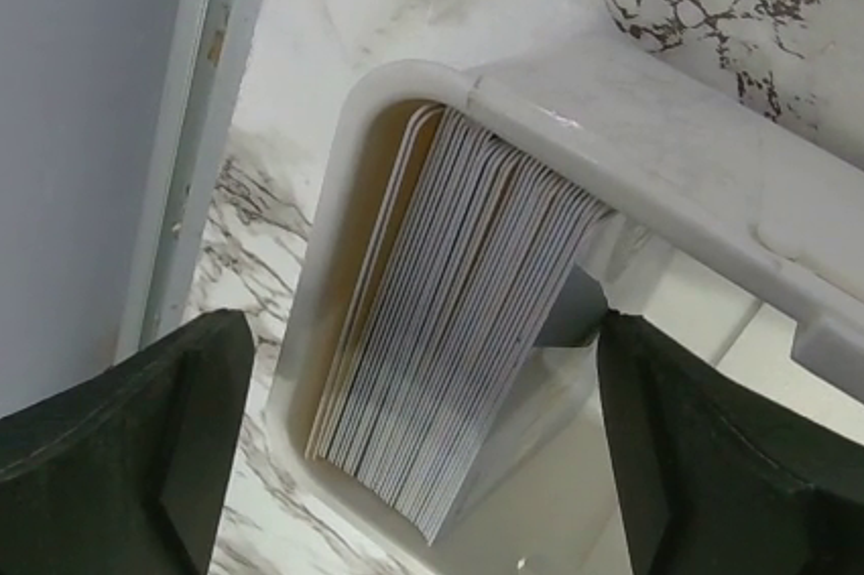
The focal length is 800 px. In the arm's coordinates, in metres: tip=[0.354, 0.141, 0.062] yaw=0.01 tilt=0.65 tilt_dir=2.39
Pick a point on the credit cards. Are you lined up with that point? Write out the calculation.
Credit cards: at (452, 324)
Going straight down, the gripper lands at: (422, 332)
Gap right in the image ≈ 0.015 m
Gap up in the image ≈ 0.015 m
Image right, in the arm's axes = (cos(yaw), sin(yaw)) = (cos(0.01), sin(0.01)) = (1.000, 0.010)
Image up, in the arm's axes = (-sin(yaw), cos(yaw)) = (-0.010, 1.000)
Move = gap right × image right + gap up × image up = 0.015 × (1.000, 0.010) + 0.015 × (-0.010, 1.000) = (0.015, 0.015) m
Goal = tip + move = (0.354, 0.141) + (0.015, 0.015) = (0.369, 0.156) m
Distance to move = √(0.015² + 0.015²) = 0.021 m
Lined up (within 0.02 m)? 0.021 ≥ 0.02, so no
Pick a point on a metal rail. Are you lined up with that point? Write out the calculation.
Metal rail: at (218, 39)
Going straight down, the gripper lands at: (422, 332)
Gap right in the image ≈ -0.108 m
Gap up in the image ≈ 0.032 m
Image right, in the arm's axes = (cos(yaw), sin(yaw)) = (cos(0.01), sin(0.01)) = (1.000, 0.010)
Image up, in the arm's axes = (-sin(yaw), cos(yaw)) = (-0.010, 1.000)
Move = gap right × image right + gap up × image up = -0.108 × (1.000, 0.010) + 0.032 × (-0.010, 1.000) = (-0.108, 0.031) m
Goal = tip + move = (0.354, 0.141) + (-0.108, 0.031) = (0.246, 0.172) m
Distance to move = √((-0.108)² + 0.031²) = 0.112 m
Lined up (within 0.02 m)? 0.112 ≥ 0.02, so no
